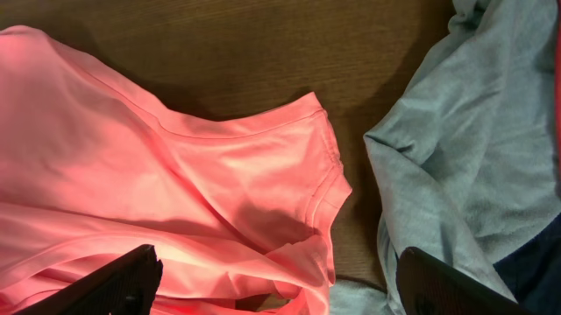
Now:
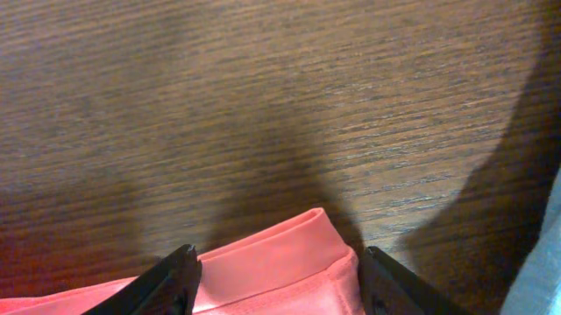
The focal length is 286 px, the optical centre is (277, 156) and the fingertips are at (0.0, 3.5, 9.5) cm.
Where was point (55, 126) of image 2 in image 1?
[201, 56]
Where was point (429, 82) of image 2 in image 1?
[366, 44]
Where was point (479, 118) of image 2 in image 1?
[387, 62]
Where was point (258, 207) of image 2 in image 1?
[285, 94]
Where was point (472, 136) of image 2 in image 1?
[383, 69]
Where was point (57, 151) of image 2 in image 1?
[201, 67]
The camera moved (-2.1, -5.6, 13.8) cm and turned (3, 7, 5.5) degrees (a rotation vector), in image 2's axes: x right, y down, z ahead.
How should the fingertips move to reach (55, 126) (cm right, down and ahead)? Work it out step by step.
Match in image 1: (201, 56)
Lens distortion: small
With the camera's turn undone = (201, 56) rotated by (-3, -7, -5.5) degrees = (155, 78)
Disparity in x = 155 − 55 = 100 px
Pixels from centre = 155 − 277 = -122 px
Depth = (focal length × move right − pixels from centre × move ahead) / disparity = (286 × (-2.1) − (-122) × 13.8) / 100 = (-600.6 − (-1683.6)) / 100 = 1083 / 100 = 10.8 cm
Right of the camera = (x − centre x) × depth / focal length = (55 − 277) × 10.8 / 286 = -8.4 cm
Down from the camera = (y − centre y) × depth / focal length = (126 − 156) × 10.8 / 286 = -1.1 cm
From the fingertips = (right, down, depth) − fingertips = (-8.4, -1.1, 10.8) − (0.0, 3.5, 9.5) = (-8.4, -4.6, 1.3) cm
Between the fingers? no
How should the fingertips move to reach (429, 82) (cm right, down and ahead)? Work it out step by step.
Match in image 1: (366, 44)
Lens distortion: small
With the camera's turn undone = (366, 44) rotated by (-3, -7, -5.5) degrees = (318, 58)
Disparity in x = 318 − 429 = -111 px
Pixels from centre = 318 − 277 = 41 px
Depth = (focal length × move right − pixels from centre × move ahead) / disparity = (286 × (-2.1) − 41 × 13.8) / (-111) = (-600.6 − 565.8) / (-111) = -1166.4 / (-111) = 10.5 cm
Right of the camera = (x − centre x) × depth / focal length = (429 − 277) × 10.5 / 286 = 5.6 cm
Down from the camera = (y − centre y) × depth / focal length = (82 − 156) × 10.5 / 286 = -2.7 cm
From the fingertips = (right, down, depth) − fingertips = (5.6, -2.7, 10.5) − (0.0, 3.5, 9.5) = (5.6, -6.2, 1.0) cm
Between the fingers? no
